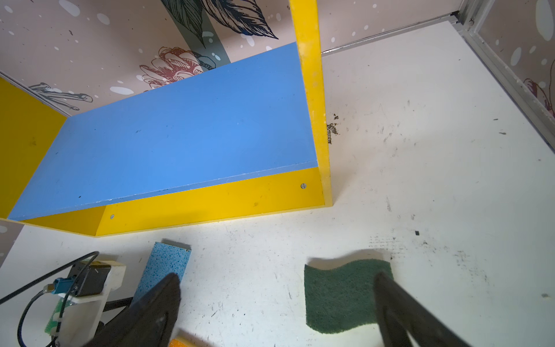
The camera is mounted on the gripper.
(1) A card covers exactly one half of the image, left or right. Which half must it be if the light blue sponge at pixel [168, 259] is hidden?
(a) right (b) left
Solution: (b)
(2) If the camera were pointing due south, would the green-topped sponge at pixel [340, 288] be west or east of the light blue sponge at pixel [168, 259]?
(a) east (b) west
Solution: (b)
